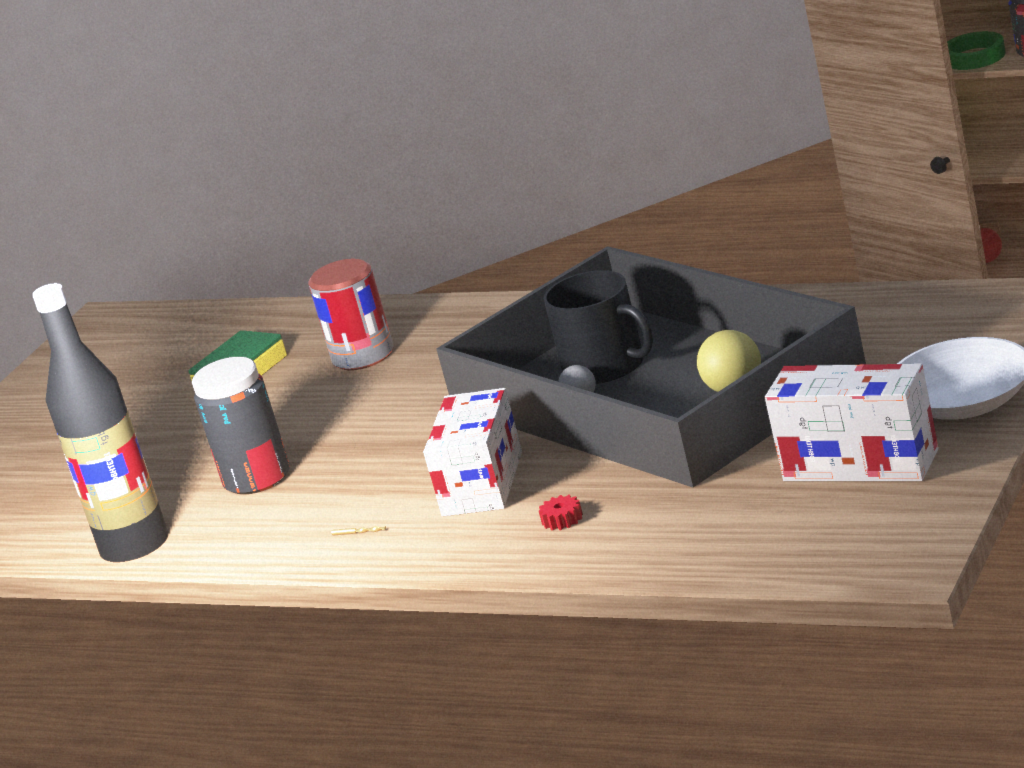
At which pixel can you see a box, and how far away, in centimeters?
(473, 452), 277.3 centimeters

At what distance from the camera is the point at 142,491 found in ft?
9.429

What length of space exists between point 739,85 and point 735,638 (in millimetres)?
1785

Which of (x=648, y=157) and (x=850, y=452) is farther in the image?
(x=648, y=157)

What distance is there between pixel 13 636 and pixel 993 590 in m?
1.659

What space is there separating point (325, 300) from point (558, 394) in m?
0.396

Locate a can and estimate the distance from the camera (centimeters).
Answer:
[351, 314], 313.8 centimeters

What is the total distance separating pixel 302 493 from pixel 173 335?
1.707ft

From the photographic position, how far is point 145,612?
4.632 metres

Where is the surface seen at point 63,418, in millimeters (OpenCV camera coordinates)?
(-457, 35, 2821)

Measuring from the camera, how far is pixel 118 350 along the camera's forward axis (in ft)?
11.102

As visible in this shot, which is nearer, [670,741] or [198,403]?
[198,403]

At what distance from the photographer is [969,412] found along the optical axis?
2705mm

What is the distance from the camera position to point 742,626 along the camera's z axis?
4.160 metres

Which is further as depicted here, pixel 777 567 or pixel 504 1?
pixel 504 1

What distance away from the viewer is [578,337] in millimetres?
2970

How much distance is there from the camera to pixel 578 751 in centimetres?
396.9

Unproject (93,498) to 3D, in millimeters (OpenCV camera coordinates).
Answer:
(-432, 118, 2861)

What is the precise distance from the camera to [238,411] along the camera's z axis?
2.911 metres
